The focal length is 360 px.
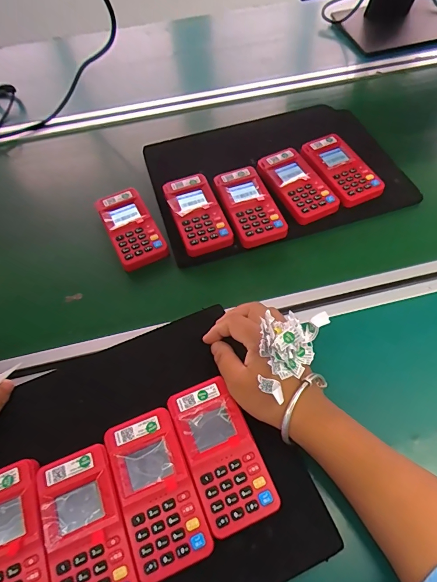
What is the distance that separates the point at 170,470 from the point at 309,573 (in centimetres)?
13.5

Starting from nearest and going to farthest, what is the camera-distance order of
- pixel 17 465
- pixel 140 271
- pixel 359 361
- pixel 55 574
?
pixel 55 574 < pixel 17 465 < pixel 359 361 < pixel 140 271

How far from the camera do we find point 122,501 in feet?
0.977

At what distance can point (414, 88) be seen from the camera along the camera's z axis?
2.424 feet

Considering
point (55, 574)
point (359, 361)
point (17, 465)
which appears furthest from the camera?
point (359, 361)

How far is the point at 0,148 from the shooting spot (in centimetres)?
62.5

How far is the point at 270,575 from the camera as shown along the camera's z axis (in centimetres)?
28.8

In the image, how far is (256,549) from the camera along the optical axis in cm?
29.5

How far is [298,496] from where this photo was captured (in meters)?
0.314

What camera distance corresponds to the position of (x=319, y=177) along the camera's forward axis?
1.609 ft

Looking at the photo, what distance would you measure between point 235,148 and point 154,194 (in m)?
0.158

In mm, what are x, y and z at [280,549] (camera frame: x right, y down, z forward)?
(51, 211, 298)

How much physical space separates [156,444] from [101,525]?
72mm

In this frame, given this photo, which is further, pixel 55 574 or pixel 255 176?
pixel 255 176

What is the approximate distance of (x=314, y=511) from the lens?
309mm

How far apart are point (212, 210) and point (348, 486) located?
13.10 inches

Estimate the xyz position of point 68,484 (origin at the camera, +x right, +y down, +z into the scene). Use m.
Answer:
(-0.126, 0.163, 0.305)

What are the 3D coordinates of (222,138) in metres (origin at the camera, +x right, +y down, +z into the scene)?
(0.007, -0.235, 0.562)

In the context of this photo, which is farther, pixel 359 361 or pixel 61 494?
pixel 359 361

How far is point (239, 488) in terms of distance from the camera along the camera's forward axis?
302 mm

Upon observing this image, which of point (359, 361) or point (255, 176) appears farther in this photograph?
point (255, 176)

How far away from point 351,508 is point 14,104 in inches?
30.06

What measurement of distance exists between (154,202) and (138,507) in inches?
14.03
